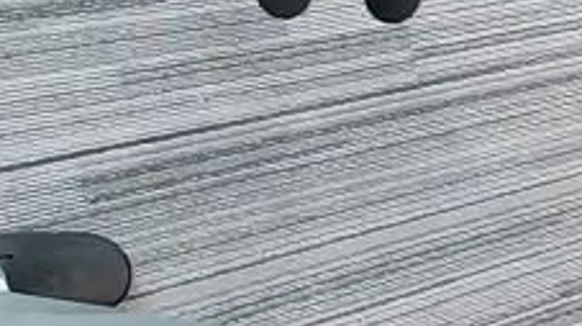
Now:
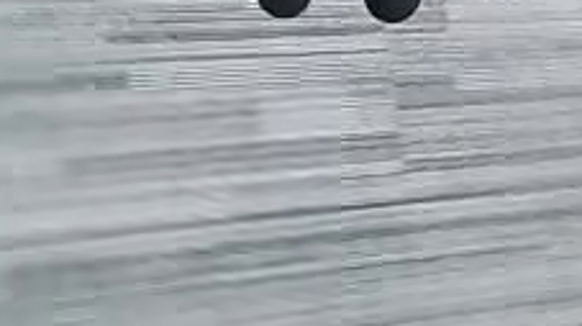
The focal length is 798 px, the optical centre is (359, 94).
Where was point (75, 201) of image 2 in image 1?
[135, 106]
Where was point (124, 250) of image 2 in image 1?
[185, 146]
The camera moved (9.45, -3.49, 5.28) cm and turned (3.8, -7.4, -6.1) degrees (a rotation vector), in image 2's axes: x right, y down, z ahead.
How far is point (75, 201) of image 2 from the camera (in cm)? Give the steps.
In image 1: (135, 106)
Lens distortion: small
Without the rotation = (135, 106) rotated by (-3.8, 7.4, 6.1) degrees = (240, 140)
Disparity in x = 240 - 75 = 165 px
Pixels from centre = 240 - 359 = -119 px
Depth = (focal length * move right - pixels from centre * move ahead) / disparity = (798 * 9.45 - (-119) * 5.28) / 165 = (7541.1 - (-628.32)) / 165 = 8169.42 / 165 = 49.5 cm
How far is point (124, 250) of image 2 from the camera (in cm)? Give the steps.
In image 1: (185, 146)
Lens distortion: small
Without the rotation = (185, 146) rotated by (-3.8, 7.4, 6.1) degrees = (283, 185)
Disparity in x = 283 - 124 = 159 px
Pixels from centre = 283 - 359 = -76 px
Depth = (focal length * move right - pixels from centre * move ahead) / disparity = (798 * 9.45 - (-76) * 5.28) / 159 = (7541.1 - (-401.28)) / 159 = 7942.38 / 159 = 50.0 cm
